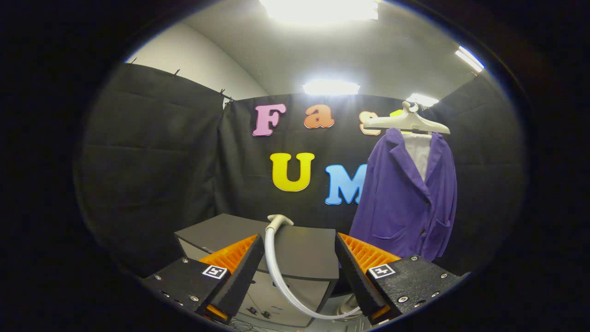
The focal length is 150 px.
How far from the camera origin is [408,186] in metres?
0.371

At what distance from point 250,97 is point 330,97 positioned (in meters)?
1.408

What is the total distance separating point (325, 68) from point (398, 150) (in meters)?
2.267

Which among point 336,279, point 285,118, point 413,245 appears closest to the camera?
point 336,279

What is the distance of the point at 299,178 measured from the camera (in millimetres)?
1018

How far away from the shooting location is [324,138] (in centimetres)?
102.0

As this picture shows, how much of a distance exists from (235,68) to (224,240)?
208.6cm

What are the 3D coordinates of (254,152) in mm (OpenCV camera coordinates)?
(-323, -159, 1053)

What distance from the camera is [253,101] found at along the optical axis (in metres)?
1.098

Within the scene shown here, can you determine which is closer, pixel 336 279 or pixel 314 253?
pixel 336 279

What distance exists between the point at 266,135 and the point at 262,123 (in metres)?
0.126

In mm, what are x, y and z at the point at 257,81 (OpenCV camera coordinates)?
(-694, -1740, 2030)

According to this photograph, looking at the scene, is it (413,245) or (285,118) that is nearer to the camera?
(413,245)

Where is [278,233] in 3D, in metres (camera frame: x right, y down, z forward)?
(-0.069, 0.236, 0.465)

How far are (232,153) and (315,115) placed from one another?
69.4cm

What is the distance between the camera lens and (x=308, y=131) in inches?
40.95

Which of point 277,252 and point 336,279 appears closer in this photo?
point 336,279

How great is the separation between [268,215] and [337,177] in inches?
22.20

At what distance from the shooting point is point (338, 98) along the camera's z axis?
103.3 cm

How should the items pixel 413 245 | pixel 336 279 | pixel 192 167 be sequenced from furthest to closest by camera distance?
pixel 192 167 → pixel 413 245 → pixel 336 279

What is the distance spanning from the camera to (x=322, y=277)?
0.248m

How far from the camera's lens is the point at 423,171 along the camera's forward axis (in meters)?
0.366

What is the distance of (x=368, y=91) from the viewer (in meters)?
2.376
